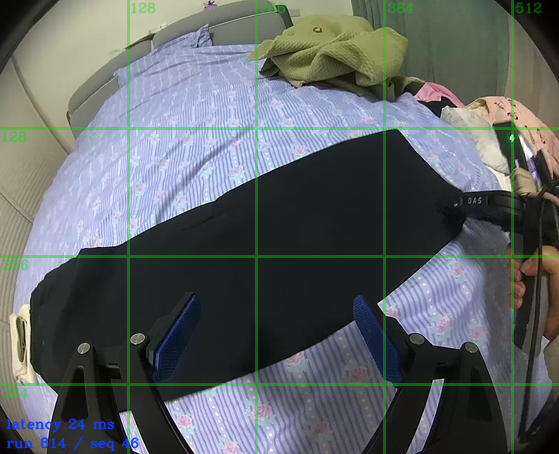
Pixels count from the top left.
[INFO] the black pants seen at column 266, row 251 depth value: 23.0 cm
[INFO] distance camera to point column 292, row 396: 15.9 cm
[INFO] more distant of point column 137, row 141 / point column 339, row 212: point column 137, row 141
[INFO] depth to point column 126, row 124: 59.3 cm
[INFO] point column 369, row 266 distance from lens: 20.5 cm
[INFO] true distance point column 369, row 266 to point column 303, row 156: 18.5 cm
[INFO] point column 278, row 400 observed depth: 15.8 cm
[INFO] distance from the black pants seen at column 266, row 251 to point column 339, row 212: 9.4 cm
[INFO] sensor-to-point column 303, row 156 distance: 29.8 cm
